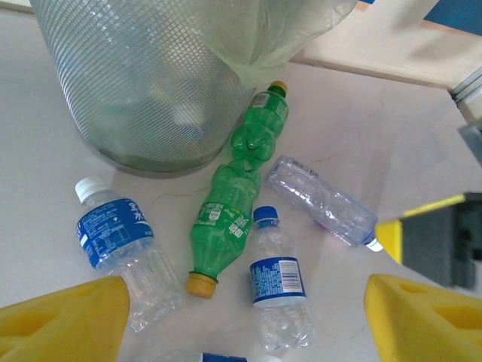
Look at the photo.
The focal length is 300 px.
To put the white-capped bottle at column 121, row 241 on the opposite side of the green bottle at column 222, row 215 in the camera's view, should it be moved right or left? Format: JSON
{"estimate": "right"}

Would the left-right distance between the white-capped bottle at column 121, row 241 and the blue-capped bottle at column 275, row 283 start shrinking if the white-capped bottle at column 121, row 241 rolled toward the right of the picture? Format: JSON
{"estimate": "yes"}

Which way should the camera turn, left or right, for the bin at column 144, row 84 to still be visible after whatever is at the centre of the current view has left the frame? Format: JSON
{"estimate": "left"}

